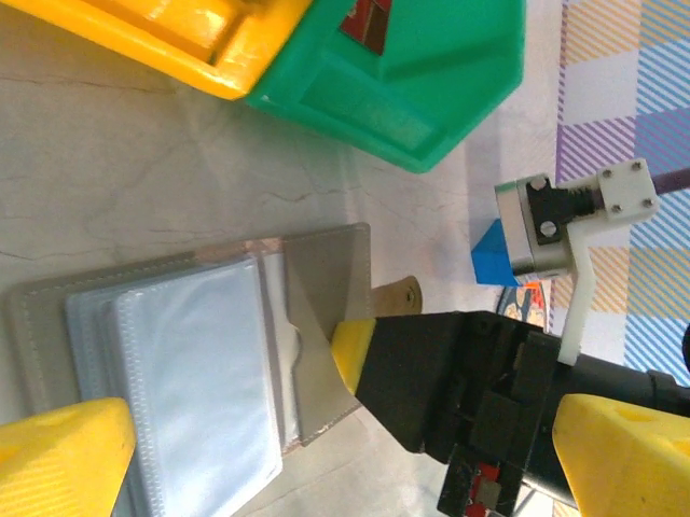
I need to know which of the spot at (590, 473) and the spot at (289, 29) is farther from the camera.
=> spot at (289, 29)
What depth would a depth sensor at the camera report for the spot at (504, 399), in m? Round it. Number only.
=> 0.13
Check whether the spot at (508, 105) lies at a greater depth than the spot at (327, 340). Write 1 for yes and 0 for no.
=> 1
How far away from the viewer does the spot at (565, 127) sit, in m? Round it. Number only.
=> 0.61
What's the as-the-crow-flies distance from the spot at (289, 29) to the spot at (504, 399), in m? Round it. Number only.
=> 0.13
Using depth, how far is the spot at (508, 105) from the spot at (590, 473), in m? Round it. Number only.
=> 0.39
The spot at (263, 435) — depth, in m? Round it. Number only.
=> 0.17
What is the true 3D distance from the spot at (263, 435) to the spot at (327, 340), in m? Round it. Number only.
=> 0.06
